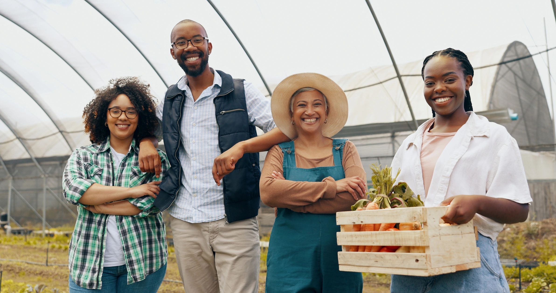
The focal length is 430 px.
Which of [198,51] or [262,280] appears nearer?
[198,51]

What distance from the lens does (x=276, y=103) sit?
2395 millimetres

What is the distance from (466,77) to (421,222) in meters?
0.71

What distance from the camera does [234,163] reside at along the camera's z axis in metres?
2.28

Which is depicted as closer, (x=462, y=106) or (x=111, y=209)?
(x=462, y=106)

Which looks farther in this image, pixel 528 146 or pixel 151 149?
pixel 528 146

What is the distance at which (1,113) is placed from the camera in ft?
36.7

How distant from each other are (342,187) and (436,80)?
64 centimetres

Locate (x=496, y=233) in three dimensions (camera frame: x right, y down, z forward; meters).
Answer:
(0.84, 0.33, 1.66)

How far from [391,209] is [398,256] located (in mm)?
163

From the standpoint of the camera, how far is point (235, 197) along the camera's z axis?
2.47 m

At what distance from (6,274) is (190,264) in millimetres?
5737

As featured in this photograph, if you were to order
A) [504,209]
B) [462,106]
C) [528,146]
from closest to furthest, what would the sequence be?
[504,209] → [462,106] → [528,146]

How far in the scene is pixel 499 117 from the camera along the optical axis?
5.14m

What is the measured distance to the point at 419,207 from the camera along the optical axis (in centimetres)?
144

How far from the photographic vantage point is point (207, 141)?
2.55 meters

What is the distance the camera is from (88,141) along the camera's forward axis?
1005 centimetres

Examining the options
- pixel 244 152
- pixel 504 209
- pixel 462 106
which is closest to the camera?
pixel 504 209

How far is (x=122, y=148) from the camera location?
2635 millimetres

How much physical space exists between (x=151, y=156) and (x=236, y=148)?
538 millimetres

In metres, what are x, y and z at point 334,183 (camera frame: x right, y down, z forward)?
(0.26, 0.18, 2.04)

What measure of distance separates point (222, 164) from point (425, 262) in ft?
3.77

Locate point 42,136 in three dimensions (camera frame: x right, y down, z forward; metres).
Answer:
(-5.87, -0.26, 10.80)
